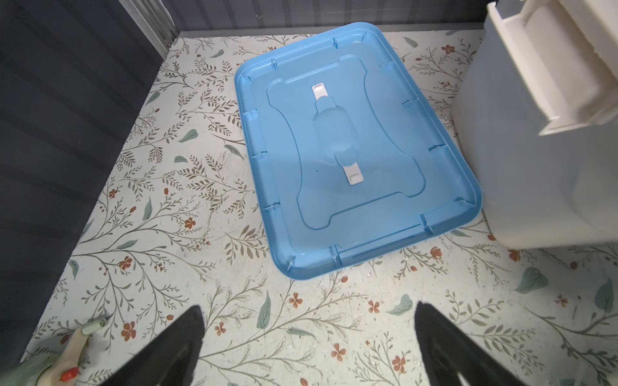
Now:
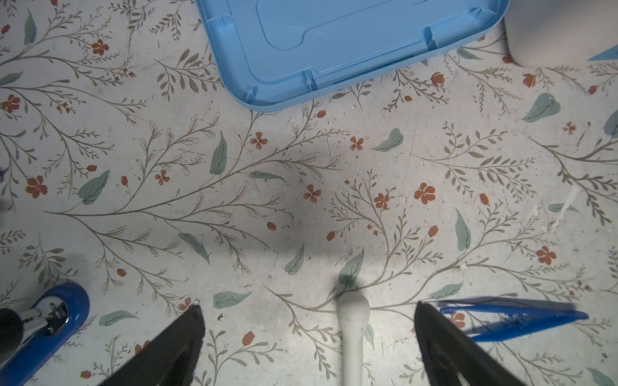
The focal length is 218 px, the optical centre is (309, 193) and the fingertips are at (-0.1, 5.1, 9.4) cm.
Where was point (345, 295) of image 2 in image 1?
out of view
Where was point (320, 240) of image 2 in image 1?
out of view
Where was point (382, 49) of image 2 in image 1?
[389, 231]
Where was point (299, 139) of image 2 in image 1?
[327, 300]
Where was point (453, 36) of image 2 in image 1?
[443, 221]
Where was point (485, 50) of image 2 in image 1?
[472, 229]
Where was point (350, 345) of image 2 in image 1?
out of view
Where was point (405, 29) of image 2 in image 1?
[405, 215]
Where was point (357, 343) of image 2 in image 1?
out of view
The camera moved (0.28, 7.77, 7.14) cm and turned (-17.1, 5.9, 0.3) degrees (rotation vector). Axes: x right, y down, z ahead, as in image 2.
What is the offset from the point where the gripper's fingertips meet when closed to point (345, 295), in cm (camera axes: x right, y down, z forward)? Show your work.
In image 1: out of view, so can't triangulate
Depth ≈ 16.2 cm
Right of the camera ≈ 2.7 cm
Down from the camera ≈ 7.1 cm
Offset = (right, down, depth) − fingertips = (2.7, 7.1, 16.2) − (-0.1, 5.1, 9.4) = (2.8, 2.0, 6.8) cm
Between the fingers? no
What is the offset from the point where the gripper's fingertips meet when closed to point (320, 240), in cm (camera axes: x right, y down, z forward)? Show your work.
In image 1: out of view, so can't triangulate
Depth ≈ 17.8 cm
Right of the camera = (x − centre x) × depth ÷ focal length = (320 − 309) × 17.8 ÷ 218 = 0.9 cm
Down from the camera = (y − centre y) × depth ÷ focal length = (240 − 193) × 17.8 ÷ 218 = 3.8 cm
Offset = (right, down, depth) − fingertips = (0.9, 3.8, 17.8) − (-0.1, 5.1, 9.4) = (1.0, -1.3, 8.4) cm
Between the fingers? no
